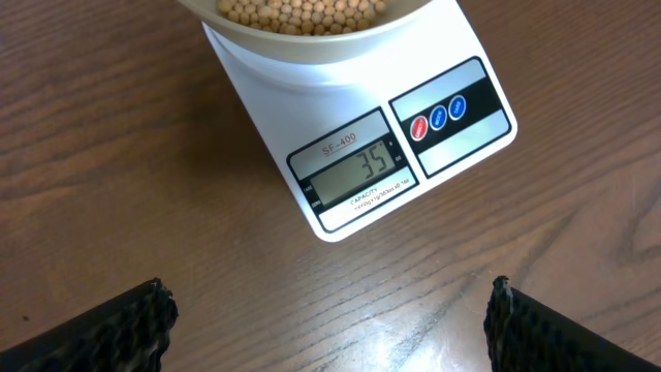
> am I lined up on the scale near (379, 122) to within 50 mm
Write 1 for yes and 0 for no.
1
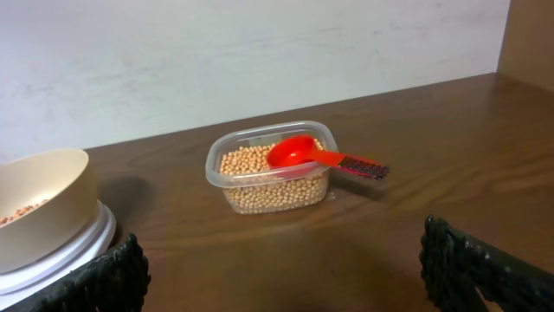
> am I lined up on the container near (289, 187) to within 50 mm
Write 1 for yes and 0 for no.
0
